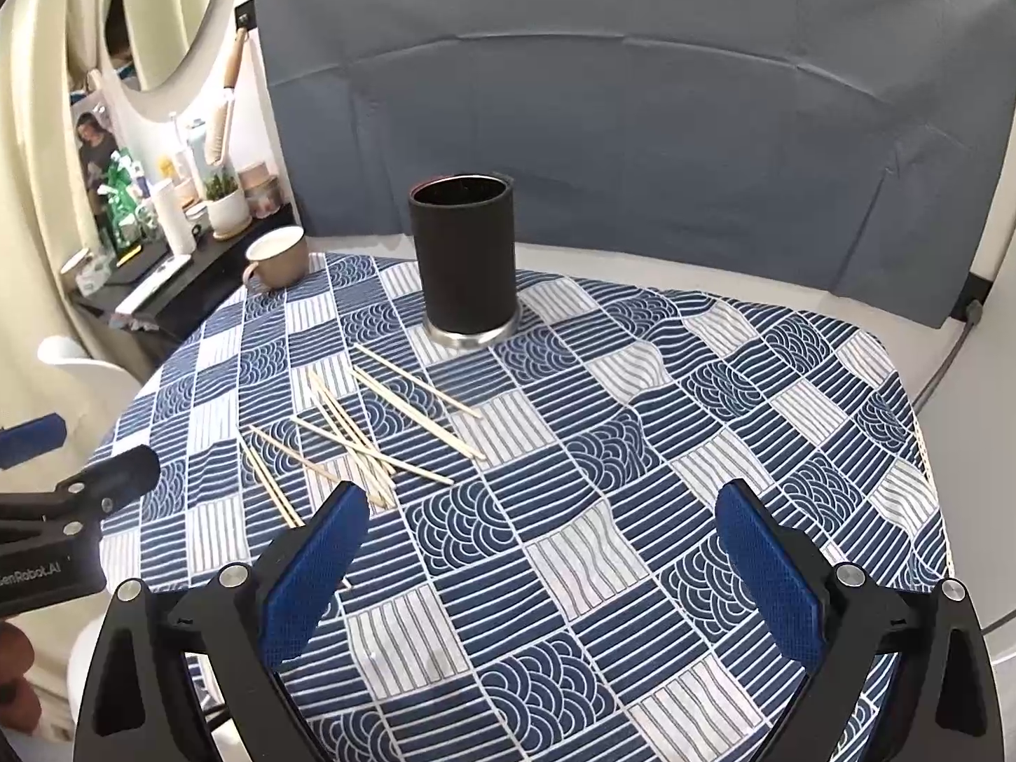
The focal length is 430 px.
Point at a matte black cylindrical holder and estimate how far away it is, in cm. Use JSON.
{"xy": [461, 216], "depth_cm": 38.1}
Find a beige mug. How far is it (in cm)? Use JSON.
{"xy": [278, 257], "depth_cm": 53.6}
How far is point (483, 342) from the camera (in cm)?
47.8
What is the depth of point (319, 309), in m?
0.537
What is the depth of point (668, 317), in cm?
50.0
